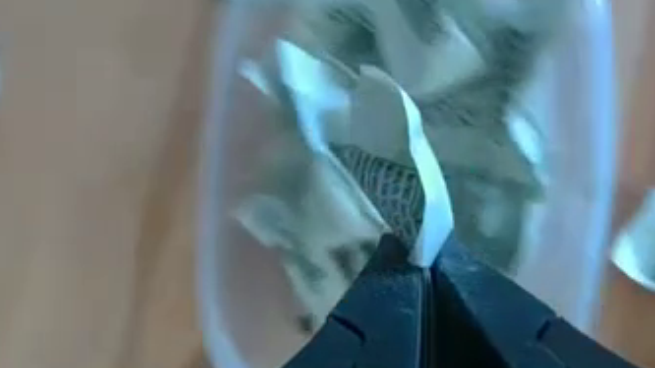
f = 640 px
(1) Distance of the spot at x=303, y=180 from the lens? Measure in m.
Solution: 0.166 metres.
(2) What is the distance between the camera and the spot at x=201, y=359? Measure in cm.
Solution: 20.4 centimetres.
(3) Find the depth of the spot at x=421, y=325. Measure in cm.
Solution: 7.6 centimetres.
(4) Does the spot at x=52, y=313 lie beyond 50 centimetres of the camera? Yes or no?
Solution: No.
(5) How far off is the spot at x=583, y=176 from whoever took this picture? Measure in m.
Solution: 0.185 metres.
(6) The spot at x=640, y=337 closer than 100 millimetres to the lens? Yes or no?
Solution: No.
